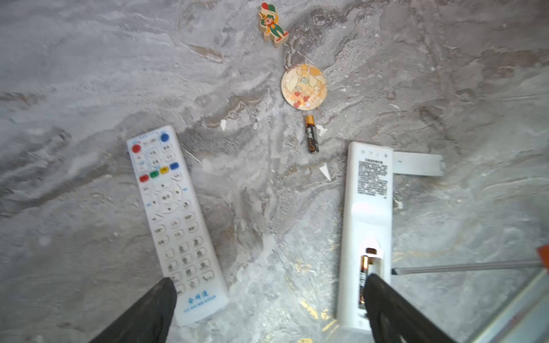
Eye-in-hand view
What's the distance between the surface at 451,325 and the surface at 428,217? -> 107 mm.
In terms of depth, which comes first from the camera: the surface at 429,13 or the surface at 428,217? -> The surface at 428,217.
does the surface at 262,329 sit further than 140 mm away from the lens -> Yes.
Does the gap between the lens and the surface at 451,325 exceed 400 mm? -> No.
